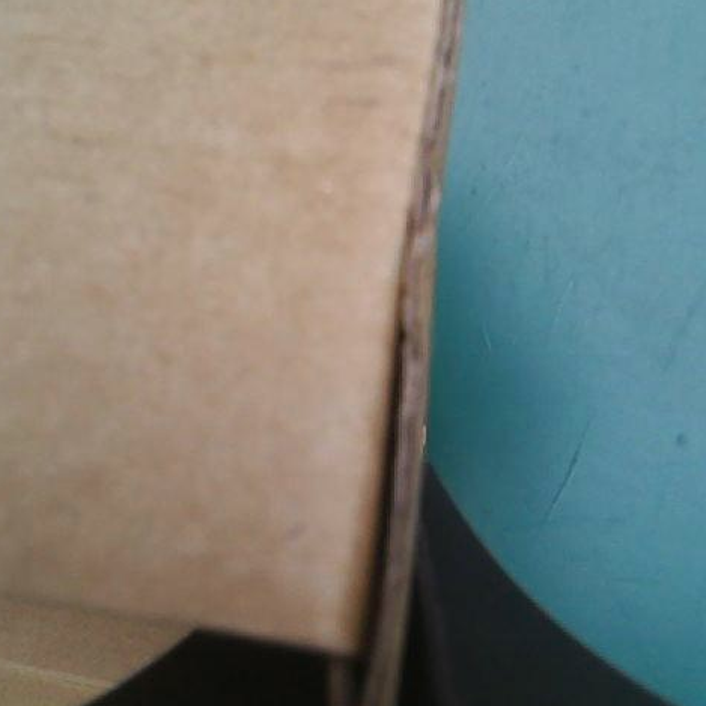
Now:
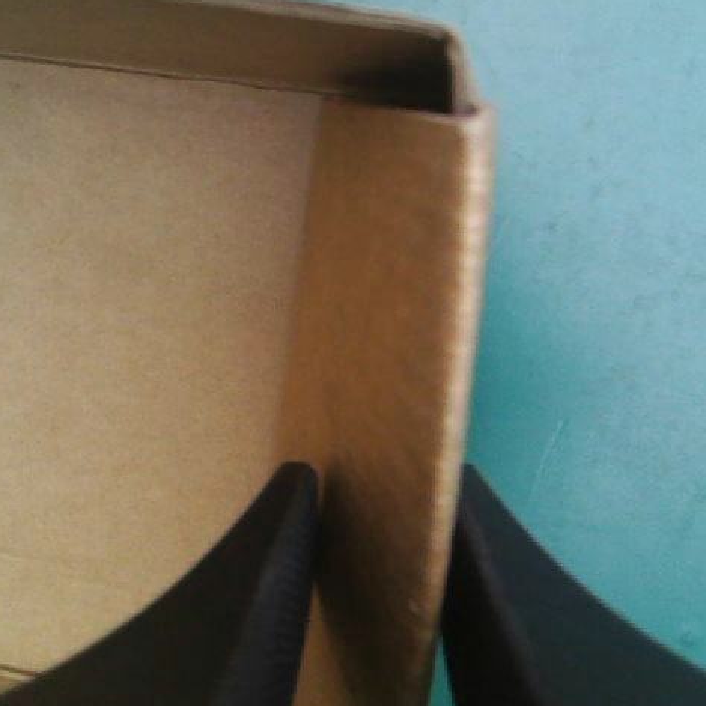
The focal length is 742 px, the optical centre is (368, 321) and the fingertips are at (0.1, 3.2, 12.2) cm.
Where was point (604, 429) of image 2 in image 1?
[603, 285]
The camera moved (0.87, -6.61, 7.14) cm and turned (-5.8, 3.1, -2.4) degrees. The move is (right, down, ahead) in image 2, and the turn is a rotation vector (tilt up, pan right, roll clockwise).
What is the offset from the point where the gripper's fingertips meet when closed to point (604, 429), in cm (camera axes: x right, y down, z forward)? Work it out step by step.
Same point in image 1: (603, 285)
Lens distortion: small
Corrected for the turn = (603, 285) rotated by (5.8, -3.1, 2.4) degrees = (564, 219)
Disparity in y = 219 - 429 = -210 px
Pixels from centre = 219 - 321 = -102 px
Depth = (focal length * move down - pixels from centre * move ahead) / disparity = (742 * (-6.61) - (-102) * 7.14) / (-210) = (-4904.62 - (-728.28)) / (-210) = -4176.34 / (-210) = 19.9 cm
Right of the camera = (x - centre x) * depth / focal length = (604 - 368) * 19.9 / 742 = 6.3 cm
Down from the camera = (y - centre y) * depth / focal length = (429 - 321) * 19.9 / 742 = 2.9 cm
From the fingertips = (right, down, depth) - fingertips = (6.3, 2.9, 19.9) - (0.1, 3.2, 12.2) = (6.2, -0.3, 7.7) cm
Would the fingertips close on that exact spot? no
